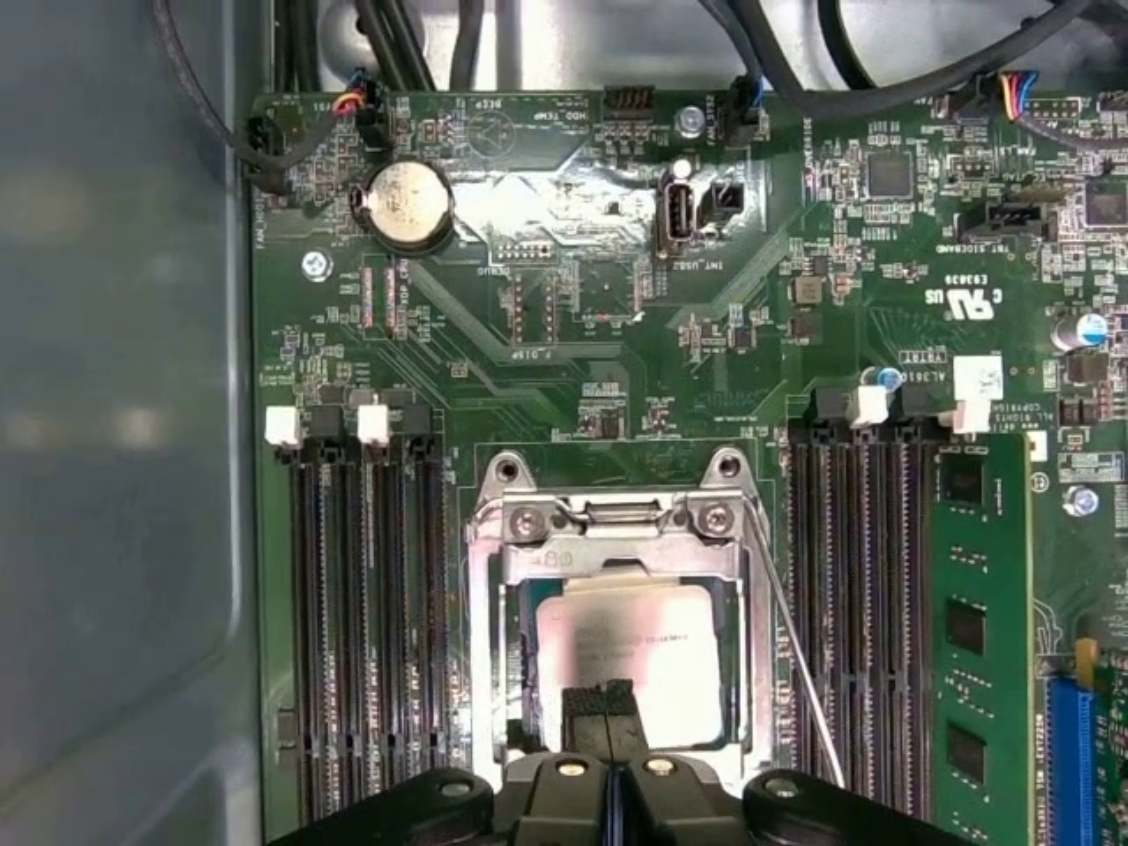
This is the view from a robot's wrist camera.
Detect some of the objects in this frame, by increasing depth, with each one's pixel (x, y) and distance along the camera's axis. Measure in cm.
1. black cable: [311, 141]; 16.0 cm
2. black cable: [1028, 122]; 16.3 cm
3. black USB port: [679, 198]; 16.4 cm
4. black cable: [839, 111]; 17.0 cm
5. black RAM slot: [344, 506]; 17.1 cm
6. black RAM slot: [318, 799]; 17.1 cm
7. black RAM slot: [388, 612]; 17.2 cm
8. cylindrical capacitor: [1081, 330]; 17.2 cm
9. black RAM slot: [427, 519]; 17.2 cm
10. blue connector slot: [1070, 705]; 17.3 cm
11. green motherboard: [545, 383]; 17.6 cm
12. black cable: [841, 51]; 18.3 cm
13. black cable: [376, 29]; 18.4 cm
14. black cable: [411, 67]; 18.6 cm
15. black cable: [282, 27]; 18.8 cm
16. black cable: [305, 64]; 18.8 cm
17. black cable: [460, 78]; 18.9 cm

